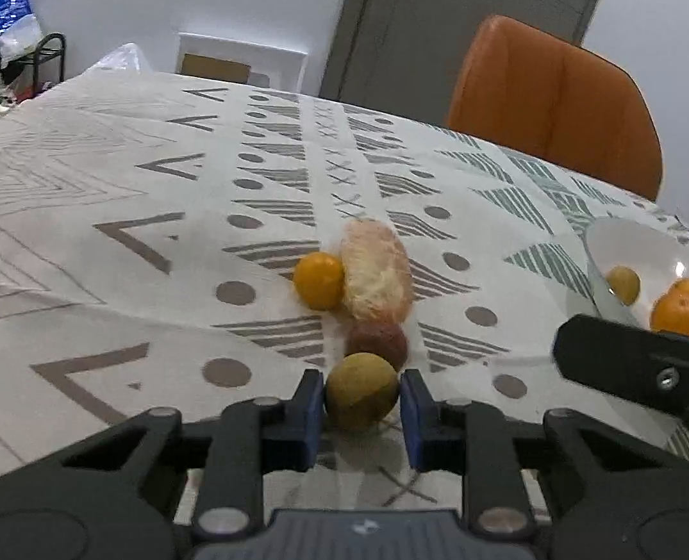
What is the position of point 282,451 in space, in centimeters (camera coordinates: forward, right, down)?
(9.8, -1.4, 3.7)

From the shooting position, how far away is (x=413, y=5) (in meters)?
1.413

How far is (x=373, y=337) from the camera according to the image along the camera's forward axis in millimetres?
179

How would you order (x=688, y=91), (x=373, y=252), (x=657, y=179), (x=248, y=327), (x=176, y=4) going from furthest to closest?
1. (x=176, y=4)
2. (x=688, y=91)
3. (x=657, y=179)
4. (x=373, y=252)
5. (x=248, y=327)

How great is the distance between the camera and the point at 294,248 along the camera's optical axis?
234mm

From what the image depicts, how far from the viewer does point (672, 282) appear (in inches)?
12.17

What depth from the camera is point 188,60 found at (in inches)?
57.20

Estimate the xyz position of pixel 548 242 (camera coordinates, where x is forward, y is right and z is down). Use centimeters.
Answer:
(32.2, 14.7, -2.7)

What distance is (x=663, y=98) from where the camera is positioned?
106.1 centimetres

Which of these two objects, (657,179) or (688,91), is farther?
(688,91)

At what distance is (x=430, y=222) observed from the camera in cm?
29.9

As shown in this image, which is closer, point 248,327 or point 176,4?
point 248,327

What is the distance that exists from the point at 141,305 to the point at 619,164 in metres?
0.844

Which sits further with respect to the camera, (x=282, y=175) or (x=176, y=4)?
(x=176, y=4)

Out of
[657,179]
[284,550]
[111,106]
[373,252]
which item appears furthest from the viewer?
[657,179]

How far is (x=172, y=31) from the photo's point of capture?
4.654 feet

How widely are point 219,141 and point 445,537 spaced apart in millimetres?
317

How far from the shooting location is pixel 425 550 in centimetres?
5.4

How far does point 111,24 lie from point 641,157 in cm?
167.0

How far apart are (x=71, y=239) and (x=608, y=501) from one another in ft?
0.736

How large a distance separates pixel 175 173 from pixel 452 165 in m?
0.235

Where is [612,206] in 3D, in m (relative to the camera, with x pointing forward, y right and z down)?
(0.446, 0.284, -0.077)

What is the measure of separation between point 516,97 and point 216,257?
2.107ft
